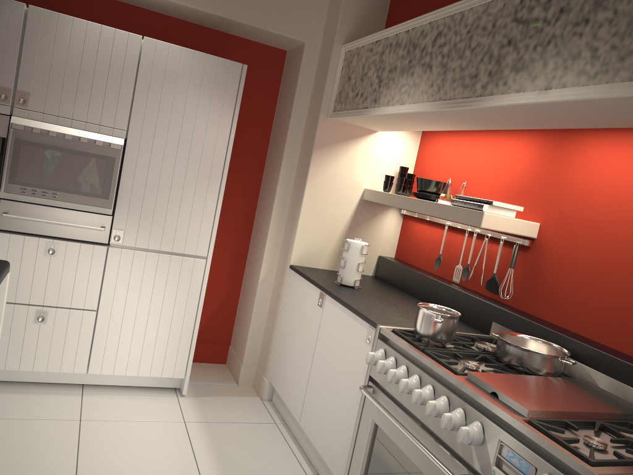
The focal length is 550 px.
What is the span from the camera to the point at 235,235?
175 inches

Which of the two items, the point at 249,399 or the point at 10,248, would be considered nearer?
the point at 10,248

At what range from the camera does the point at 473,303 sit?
3083 mm

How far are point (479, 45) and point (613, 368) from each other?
57.5 inches

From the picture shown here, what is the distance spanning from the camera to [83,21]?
3.16 metres

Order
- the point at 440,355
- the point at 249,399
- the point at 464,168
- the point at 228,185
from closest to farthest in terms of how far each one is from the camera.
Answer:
1. the point at 440,355
2. the point at 464,168
3. the point at 249,399
4. the point at 228,185

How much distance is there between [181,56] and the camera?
133 inches

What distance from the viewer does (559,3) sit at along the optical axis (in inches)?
77.6

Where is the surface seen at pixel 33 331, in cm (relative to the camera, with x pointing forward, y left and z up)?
(334, 172, -59)

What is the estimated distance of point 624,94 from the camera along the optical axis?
1648 mm

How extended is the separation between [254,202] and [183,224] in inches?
39.1

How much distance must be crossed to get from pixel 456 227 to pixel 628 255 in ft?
4.09

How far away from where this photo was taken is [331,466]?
2894mm

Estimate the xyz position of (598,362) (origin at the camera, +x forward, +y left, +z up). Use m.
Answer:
(2.31, -1.18, -0.54)

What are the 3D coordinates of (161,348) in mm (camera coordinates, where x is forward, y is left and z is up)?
(3636, 1031, -757)

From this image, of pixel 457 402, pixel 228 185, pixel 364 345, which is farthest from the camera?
pixel 228 185

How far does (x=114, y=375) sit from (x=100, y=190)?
1.26 m

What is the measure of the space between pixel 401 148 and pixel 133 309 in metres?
2.20

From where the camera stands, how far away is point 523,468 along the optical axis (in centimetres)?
172

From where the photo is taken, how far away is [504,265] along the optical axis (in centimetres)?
310

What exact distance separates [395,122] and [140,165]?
1.59m

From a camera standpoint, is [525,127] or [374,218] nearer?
[525,127]

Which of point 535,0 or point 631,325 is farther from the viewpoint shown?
point 631,325
